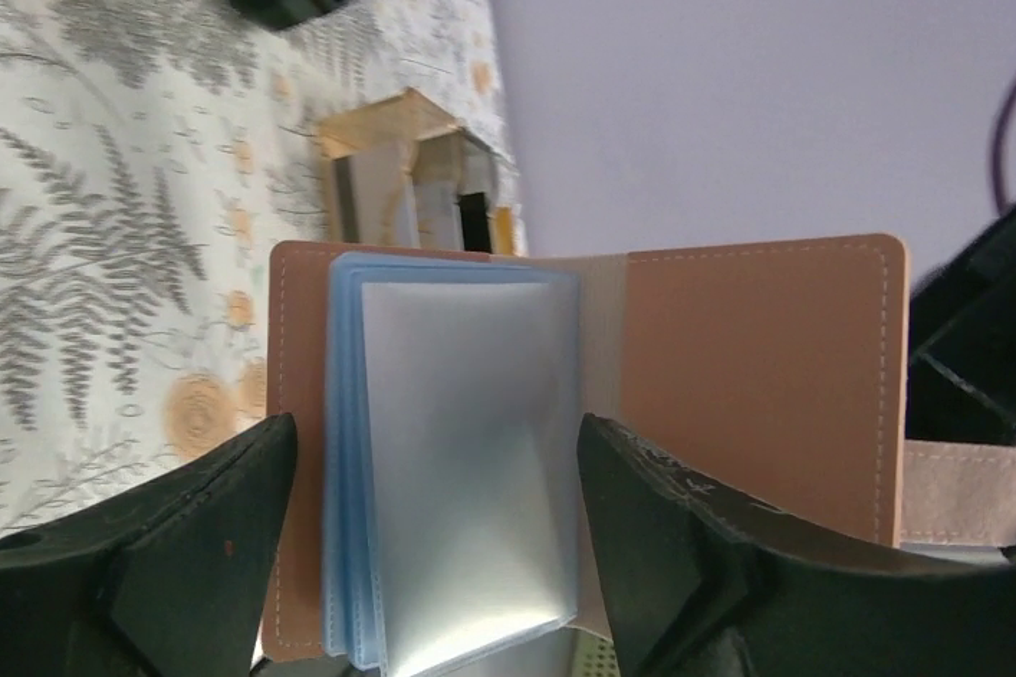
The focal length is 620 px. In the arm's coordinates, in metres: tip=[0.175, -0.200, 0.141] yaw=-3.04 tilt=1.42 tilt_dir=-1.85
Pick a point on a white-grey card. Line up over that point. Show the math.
White-grey card: pixel (469, 344)
Where the gripper would land: (55, 454)
Offset right in the picture ≈ -0.002 m
Offset up in the picture ≈ 0.019 m
Picture right, in the arm's axes = (cos(yaw), sin(yaw)) = (cos(-3.04), sin(-3.04)) = (-0.995, -0.101)
Picture up, in the arm's axes = (-sin(yaw), cos(yaw)) = (0.101, -0.995)
Move = offset right × picture right + offset up × picture up = -0.002 × (-0.995, -0.101) + 0.019 × (0.101, -0.995) = (0.004, -0.019) m
New position = tip + move = (0.175, -0.200) + (0.004, -0.019) = (0.179, -0.219) m
Length of the move = √(0.004² + (-0.019)²) = 0.019 m
Lined up before the move (within 0.02 m)? 0.019 < 0.02, so yes
